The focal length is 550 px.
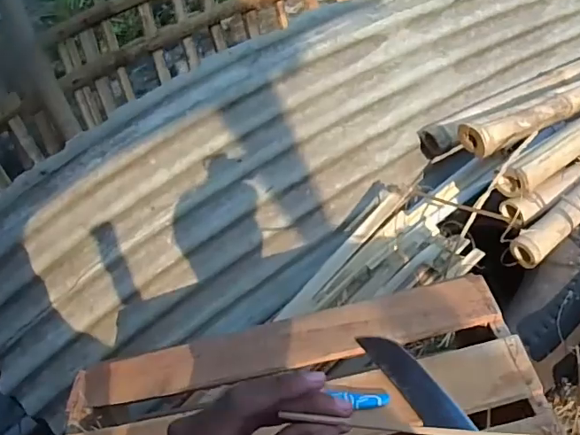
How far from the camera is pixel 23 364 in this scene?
3.272 ft

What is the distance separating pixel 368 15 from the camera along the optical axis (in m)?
1.163

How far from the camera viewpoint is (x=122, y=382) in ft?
2.234

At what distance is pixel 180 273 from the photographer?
1126 mm

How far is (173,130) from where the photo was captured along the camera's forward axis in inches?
42.35

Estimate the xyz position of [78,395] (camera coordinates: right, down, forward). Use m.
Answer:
(-0.304, 0.225, 0.685)

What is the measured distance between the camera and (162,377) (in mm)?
660

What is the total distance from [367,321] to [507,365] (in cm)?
18.7

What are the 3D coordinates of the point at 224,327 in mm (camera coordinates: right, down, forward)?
(-147, 232, 1169)

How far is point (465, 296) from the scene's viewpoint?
630 millimetres

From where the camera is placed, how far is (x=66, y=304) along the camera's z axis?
40.30 inches

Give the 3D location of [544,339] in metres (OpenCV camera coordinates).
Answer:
(0.402, 0.191, 0.779)

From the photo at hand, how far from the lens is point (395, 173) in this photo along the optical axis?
126.3cm
